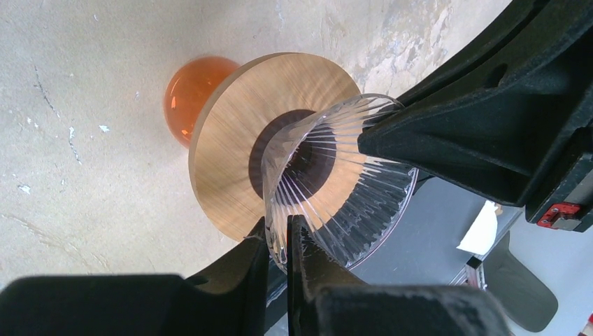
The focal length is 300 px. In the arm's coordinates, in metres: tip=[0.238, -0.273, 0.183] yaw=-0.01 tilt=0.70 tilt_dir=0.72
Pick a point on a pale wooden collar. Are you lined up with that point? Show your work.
Pale wooden collar: at (230, 140)
Going straight down, the gripper lands at: (255, 194)
Gap right in the picture ≈ -0.012 m
Gap up in the picture ≈ 0.036 m
Picture right, in the arm's axes = (cos(yaw), sin(yaw)) = (cos(-0.01), sin(-0.01)) = (1.000, -0.010)
Picture up, in the arm's axes = (-sin(yaw), cos(yaw)) = (0.010, 1.000)
Move = gap right × picture right + gap up × picture up = -0.012 × (1.000, -0.010) + 0.036 × (0.010, 1.000) = (-0.012, 0.036) m
New position = tip + move = (0.238, -0.273) + (-0.012, 0.036) = (0.226, -0.237) m
Length of the move = √((-0.012)² + 0.036²) = 0.038 m
Lined up (within 0.02 m)? 0.038 ≥ 0.02, so no
